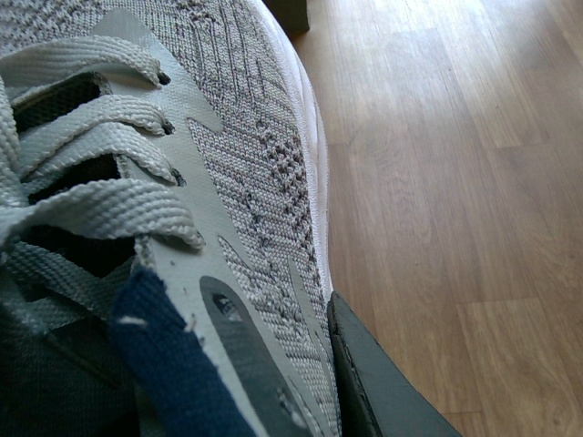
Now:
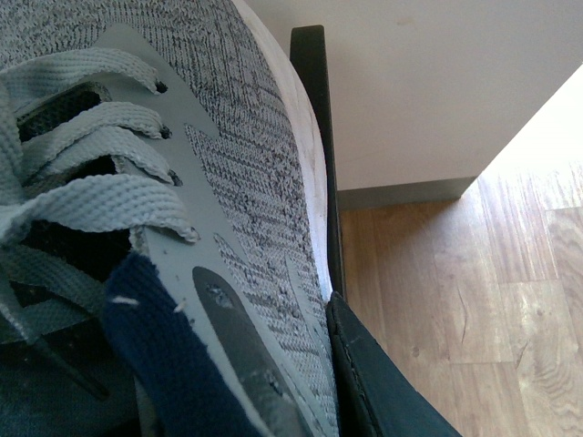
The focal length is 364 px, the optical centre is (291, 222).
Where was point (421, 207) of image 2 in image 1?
hidden
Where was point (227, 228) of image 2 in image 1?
moved
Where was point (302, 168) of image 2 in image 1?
moved
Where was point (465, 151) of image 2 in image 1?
hidden
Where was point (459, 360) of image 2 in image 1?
hidden
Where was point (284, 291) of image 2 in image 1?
moved
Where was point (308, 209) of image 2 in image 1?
moved
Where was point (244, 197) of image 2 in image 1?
moved
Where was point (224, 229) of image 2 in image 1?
moved
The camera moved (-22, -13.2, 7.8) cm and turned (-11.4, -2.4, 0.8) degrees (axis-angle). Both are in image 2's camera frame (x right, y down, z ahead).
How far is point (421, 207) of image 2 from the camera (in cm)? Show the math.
Same point in image 1: hidden, so can't triangulate
Estimated depth ≈ 72.8 cm
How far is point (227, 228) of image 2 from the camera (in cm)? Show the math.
Same point in image 1: it moved, so can't triangulate
Estimated depth ≈ 7.0 cm
